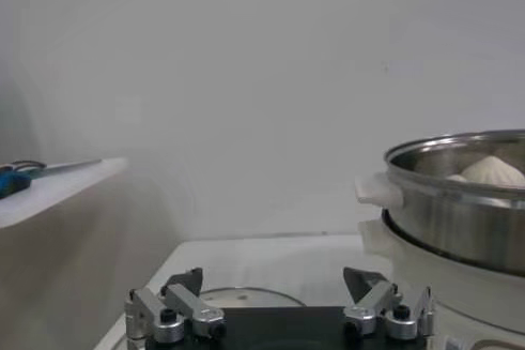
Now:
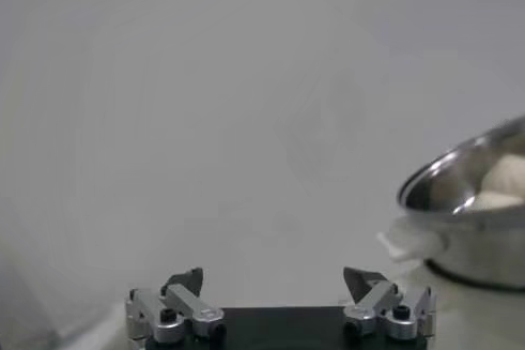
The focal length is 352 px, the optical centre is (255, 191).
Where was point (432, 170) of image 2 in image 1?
[425, 146]
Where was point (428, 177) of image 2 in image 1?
[419, 150]
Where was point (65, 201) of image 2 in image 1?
[86, 46]
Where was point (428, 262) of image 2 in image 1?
[385, 212]
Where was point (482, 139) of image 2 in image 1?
[480, 137]
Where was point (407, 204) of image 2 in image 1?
[391, 162]
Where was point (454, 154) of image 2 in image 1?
[451, 140]
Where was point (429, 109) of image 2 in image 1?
[453, 96]
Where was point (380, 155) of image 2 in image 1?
[389, 120]
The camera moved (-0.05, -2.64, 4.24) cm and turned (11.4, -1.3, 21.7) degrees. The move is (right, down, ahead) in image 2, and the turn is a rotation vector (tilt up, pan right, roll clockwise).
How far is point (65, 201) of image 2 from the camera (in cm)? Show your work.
In image 1: (86, 46)
Lens distortion: small
With the camera's turn undone = (86, 46) rotated by (-11.4, 1.3, -21.7) degrees = (76, 188)
Shift in y = 188 - 201 = -13 px
Pixels from centre = 188 - 191 = -3 px
Depth = (focal length * move down - pixels from centre * move ahead) / shift = (352 * (-2.64) - (-3) * 4.24) / (-13) = (-929.28 - (-12.72)) / (-13) = -916.56 / (-13) = 70.5 cm
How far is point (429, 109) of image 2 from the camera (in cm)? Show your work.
In image 1: (453, 96)
Lens distortion: small
With the camera's turn undone = (453, 96) rotated by (-11.4, 1.3, -21.7) degrees = (418, 102)
Shift in x = 418 - 429 = -11 px
Pixels from centre = 418 - 255 = 163 px
Depth = (focal length * move right - pixels from centre * move ahead) / shift = (352 * (-0.05) - 163 * 4.24) / (-11) = (-17.6 - 691.12) / (-11) = -708.72 / (-11) = 64.4 cm
